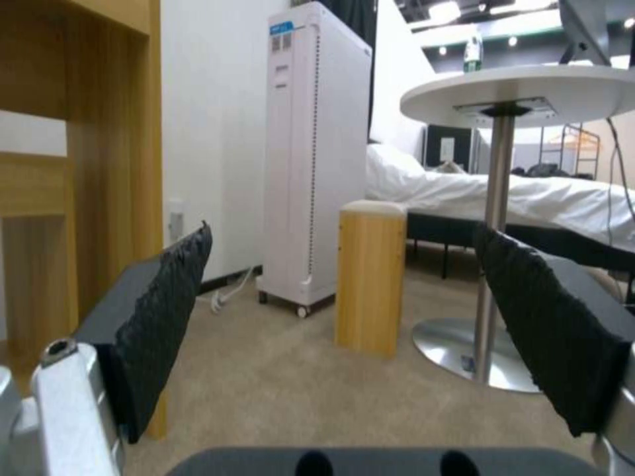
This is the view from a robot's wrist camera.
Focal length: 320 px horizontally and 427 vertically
<question>Say whether point column 9, row 68 is located less than 50 cm from the camera that shot this.</question>
<answer>no</answer>
<question>Between point column 51, row 58 and point column 419, row 75, which is nearer the lens?</question>
<answer>point column 51, row 58</answer>
<question>Estimate how far from the lens point column 191, row 135 is.</question>
<answer>roughly 152 cm</answer>
